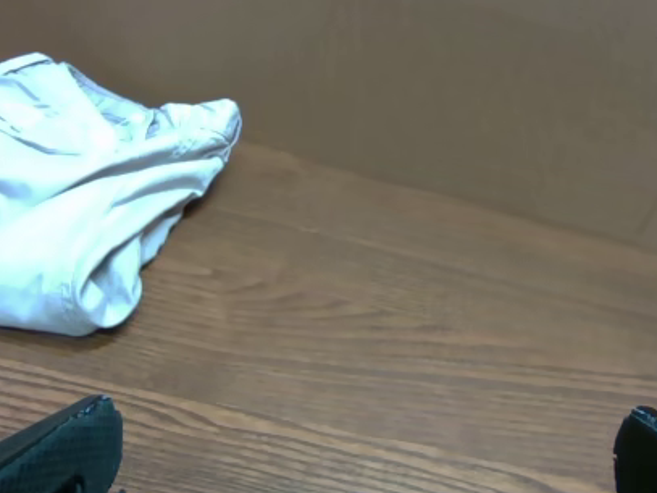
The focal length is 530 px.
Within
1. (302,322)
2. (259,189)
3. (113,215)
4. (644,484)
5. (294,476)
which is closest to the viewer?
(644,484)

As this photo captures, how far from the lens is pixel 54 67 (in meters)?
0.49

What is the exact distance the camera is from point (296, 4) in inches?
20.63

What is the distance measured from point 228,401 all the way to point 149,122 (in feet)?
0.89

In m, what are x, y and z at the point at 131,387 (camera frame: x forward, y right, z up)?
(0.298, -0.107, -0.077)

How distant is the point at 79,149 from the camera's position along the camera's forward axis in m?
0.41

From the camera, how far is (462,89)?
0.55 m

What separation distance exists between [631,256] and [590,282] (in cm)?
12.8

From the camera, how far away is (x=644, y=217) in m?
0.61

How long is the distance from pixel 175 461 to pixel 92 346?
3.62 inches

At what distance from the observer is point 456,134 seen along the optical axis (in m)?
0.58

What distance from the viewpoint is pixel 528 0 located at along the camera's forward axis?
19.45 inches

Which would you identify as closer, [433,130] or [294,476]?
[294,476]

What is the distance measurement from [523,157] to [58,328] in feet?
1.61

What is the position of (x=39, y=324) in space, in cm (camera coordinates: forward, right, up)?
(29.8, -15.6, -4.2)

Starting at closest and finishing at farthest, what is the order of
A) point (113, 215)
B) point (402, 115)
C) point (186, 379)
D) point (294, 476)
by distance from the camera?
point (294, 476) < point (186, 379) < point (113, 215) < point (402, 115)

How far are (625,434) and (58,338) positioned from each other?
308mm

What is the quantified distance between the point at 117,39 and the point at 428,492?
530 millimetres

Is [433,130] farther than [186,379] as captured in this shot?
Yes

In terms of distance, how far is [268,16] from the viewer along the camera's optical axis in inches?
21.04

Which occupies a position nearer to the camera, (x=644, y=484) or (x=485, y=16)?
(x=644, y=484)

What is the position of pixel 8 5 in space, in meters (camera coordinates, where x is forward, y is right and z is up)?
(0.562, -0.327, 0.248)

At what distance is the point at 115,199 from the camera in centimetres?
35.8
